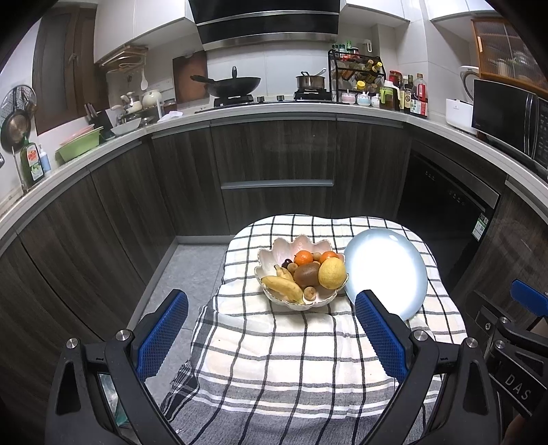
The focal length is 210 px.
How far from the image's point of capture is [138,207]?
910mm

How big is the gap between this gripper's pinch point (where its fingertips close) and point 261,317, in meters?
0.301

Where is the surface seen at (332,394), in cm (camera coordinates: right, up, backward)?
(9.9, -26.3, -25.6)

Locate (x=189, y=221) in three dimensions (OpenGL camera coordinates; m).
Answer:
(-0.509, 0.072, -1.231)

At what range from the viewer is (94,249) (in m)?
0.608

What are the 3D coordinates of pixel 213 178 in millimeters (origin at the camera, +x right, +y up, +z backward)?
(-303, 287, -1050)

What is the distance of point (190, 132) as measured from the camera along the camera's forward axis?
0.899m

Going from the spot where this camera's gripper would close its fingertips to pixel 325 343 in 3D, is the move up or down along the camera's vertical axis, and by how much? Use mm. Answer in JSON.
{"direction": "down", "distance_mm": 169}

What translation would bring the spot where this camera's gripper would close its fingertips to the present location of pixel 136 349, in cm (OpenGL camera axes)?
(-5.2, -1.0, 7.1)

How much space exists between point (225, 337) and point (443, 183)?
0.903 m

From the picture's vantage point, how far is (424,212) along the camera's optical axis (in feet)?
2.561

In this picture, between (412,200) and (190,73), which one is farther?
(190,73)

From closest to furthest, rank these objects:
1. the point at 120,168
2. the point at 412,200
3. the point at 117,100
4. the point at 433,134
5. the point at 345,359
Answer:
the point at 345,359 → the point at 433,134 → the point at 120,168 → the point at 412,200 → the point at 117,100

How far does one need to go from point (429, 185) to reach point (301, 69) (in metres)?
1.102

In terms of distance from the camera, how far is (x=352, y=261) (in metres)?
0.492

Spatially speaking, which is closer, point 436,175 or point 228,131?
point 436,175

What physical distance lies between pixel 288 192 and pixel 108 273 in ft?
3.132

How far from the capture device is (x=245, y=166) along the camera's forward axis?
1.010 meters

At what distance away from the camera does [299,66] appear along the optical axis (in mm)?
1091

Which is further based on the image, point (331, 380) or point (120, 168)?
point (120, 168)

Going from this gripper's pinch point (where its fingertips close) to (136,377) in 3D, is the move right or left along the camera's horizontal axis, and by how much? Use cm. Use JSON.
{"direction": "left", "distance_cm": 4.4}

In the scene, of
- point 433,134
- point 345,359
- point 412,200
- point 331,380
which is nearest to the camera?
point 331,380

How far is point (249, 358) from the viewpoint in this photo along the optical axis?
1.067ft

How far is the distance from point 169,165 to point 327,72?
1.197m

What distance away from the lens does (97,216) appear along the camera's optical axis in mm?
622

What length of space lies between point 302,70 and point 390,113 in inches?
28.95

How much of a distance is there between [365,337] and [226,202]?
38.57 inches
